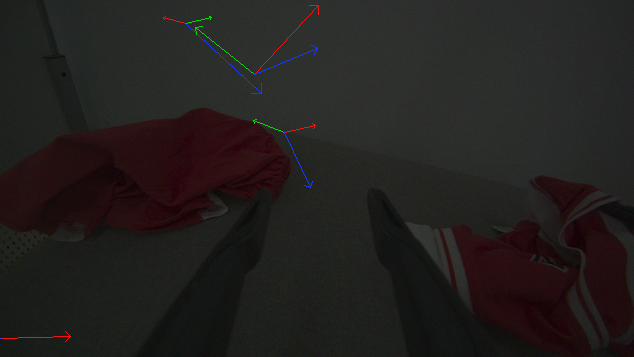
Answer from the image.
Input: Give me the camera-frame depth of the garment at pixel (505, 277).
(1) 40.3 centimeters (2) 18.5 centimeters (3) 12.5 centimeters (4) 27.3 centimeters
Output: 2
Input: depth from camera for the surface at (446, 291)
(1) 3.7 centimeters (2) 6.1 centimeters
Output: 2
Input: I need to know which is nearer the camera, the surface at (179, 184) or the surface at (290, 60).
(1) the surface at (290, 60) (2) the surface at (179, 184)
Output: 2
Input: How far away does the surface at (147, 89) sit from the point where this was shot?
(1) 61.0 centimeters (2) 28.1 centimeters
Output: 1
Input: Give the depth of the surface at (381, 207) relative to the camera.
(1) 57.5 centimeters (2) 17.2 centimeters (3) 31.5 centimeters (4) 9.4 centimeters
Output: 4
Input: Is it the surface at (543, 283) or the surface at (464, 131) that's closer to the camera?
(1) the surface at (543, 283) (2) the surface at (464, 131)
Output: 1
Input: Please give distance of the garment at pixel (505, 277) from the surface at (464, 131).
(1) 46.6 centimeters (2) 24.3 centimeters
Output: 1
